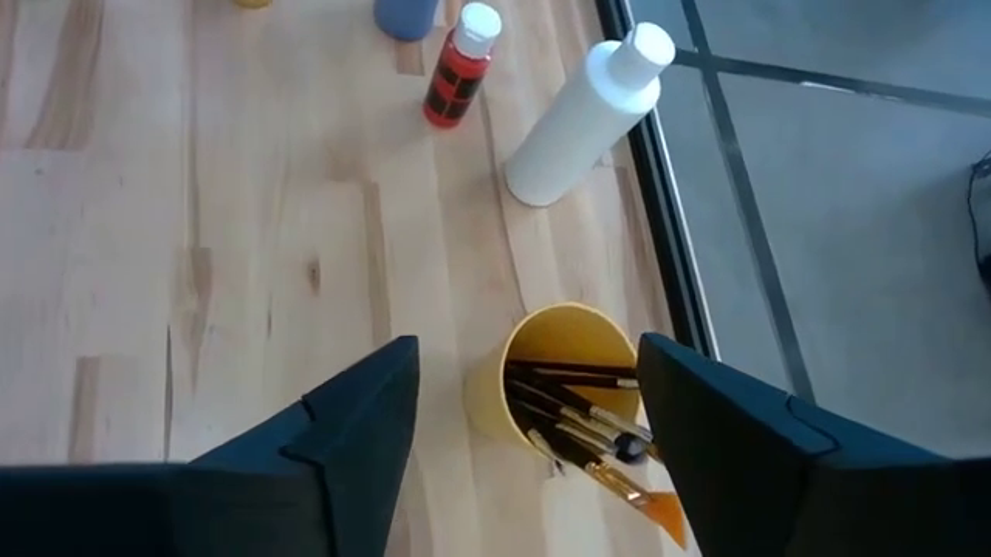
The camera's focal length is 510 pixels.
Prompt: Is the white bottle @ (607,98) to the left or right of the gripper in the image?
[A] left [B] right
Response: B

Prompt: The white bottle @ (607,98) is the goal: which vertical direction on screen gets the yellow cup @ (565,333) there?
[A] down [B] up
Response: B

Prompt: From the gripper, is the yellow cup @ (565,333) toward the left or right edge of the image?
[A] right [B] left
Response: A

